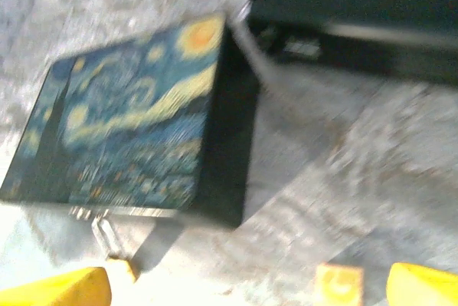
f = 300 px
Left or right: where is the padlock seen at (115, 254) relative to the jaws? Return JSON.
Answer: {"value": "left"}
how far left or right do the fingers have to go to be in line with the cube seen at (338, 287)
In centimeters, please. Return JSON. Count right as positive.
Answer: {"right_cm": 6.5}
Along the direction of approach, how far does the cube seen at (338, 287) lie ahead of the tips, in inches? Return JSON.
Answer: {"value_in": 3.4}
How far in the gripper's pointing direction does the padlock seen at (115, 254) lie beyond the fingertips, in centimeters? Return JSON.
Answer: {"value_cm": 18.5}
